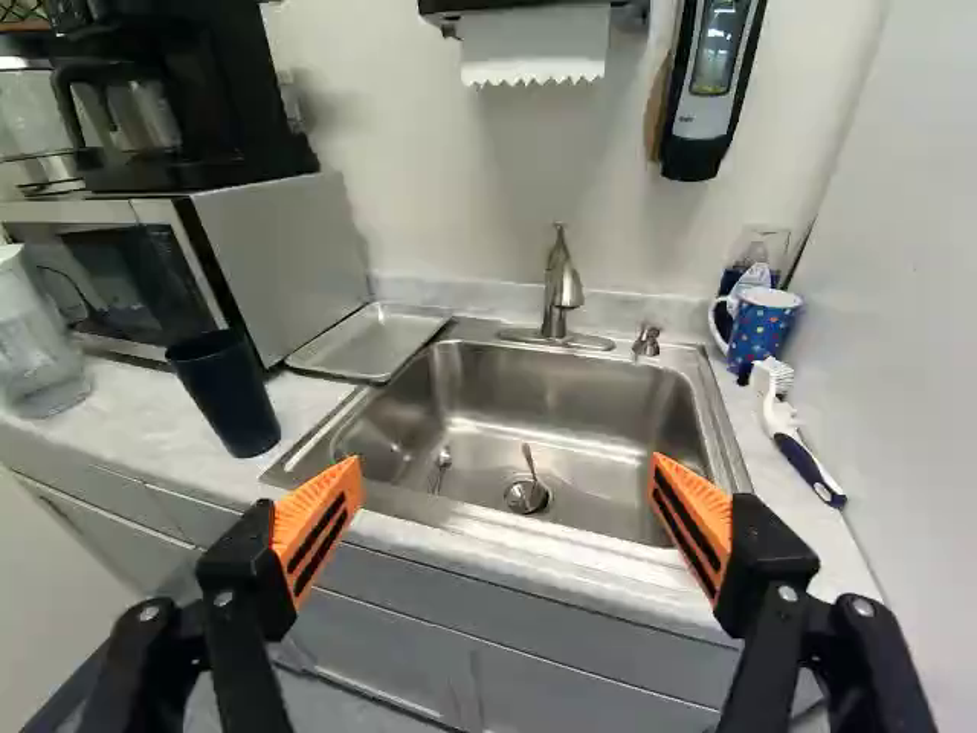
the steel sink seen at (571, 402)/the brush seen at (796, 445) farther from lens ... steel sink
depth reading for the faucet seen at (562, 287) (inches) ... 21.9
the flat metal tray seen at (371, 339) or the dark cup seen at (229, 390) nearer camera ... dark cup
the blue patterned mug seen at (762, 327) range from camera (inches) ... 23.6
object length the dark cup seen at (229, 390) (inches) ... 7.1
